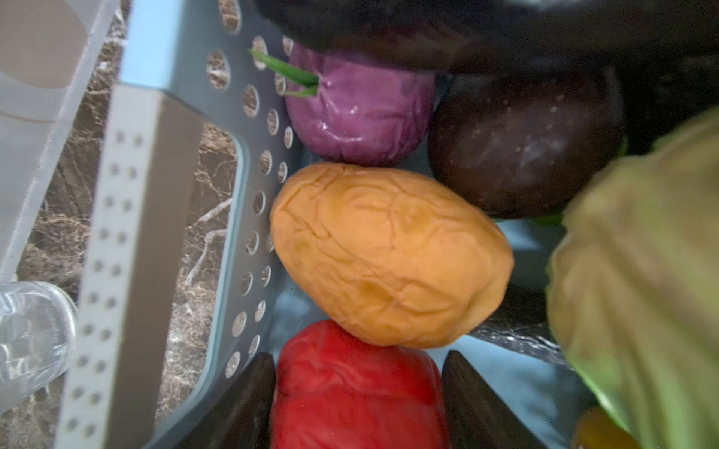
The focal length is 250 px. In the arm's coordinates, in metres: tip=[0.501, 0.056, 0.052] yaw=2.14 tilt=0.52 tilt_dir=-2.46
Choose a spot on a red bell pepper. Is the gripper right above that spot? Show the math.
Red bell pepper: pixel (358, 395)
Going straight down, the gripper lands at: (354, 370)
Error right in the image ~ 0.002 m
Error up in the image ~ 0.000 m
Image right, in the arm's axes = (cos(yaw), sin(yaw)) = (cos(2.14), sin(2.14)) = (-0.539, 0.842)
Image up, in the arm's axes = (-sin(yaw), cos(yaw)) = (-0.842, -0.539)
Move = error right * image right + error up * image up = 0.002 * (-0.539, 0.842) + 0.000 * (-0.842, -0.539) = (-0.001, 0.002) m
Goal = tip + move = (0.501, 0.056) + (-0.001, 0.002) = (0.500, 0.058) m
Length of the move = sqrt((-0.001)**2 + 0.002**2) = 0.002 m
Lined up (within 0.02 m)? 0.002 < 0.02, so yes
